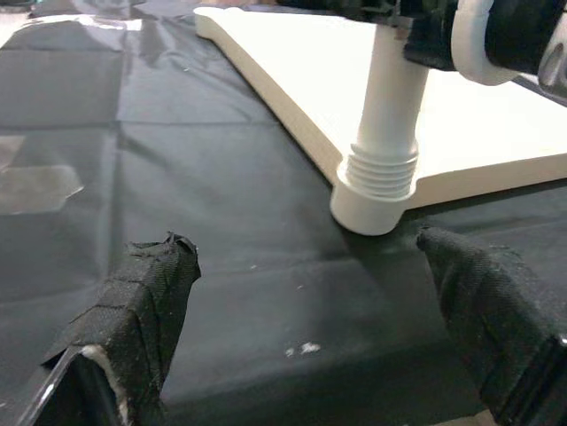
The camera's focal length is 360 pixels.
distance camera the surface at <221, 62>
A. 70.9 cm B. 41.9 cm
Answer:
B.
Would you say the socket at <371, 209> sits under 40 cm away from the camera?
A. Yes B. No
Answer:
A.
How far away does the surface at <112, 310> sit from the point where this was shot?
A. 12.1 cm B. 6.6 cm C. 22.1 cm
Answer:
B.
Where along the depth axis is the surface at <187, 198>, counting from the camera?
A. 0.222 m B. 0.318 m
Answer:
A.
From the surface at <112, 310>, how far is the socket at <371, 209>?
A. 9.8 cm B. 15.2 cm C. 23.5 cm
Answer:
B.
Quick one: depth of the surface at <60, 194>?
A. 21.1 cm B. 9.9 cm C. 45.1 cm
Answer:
A.
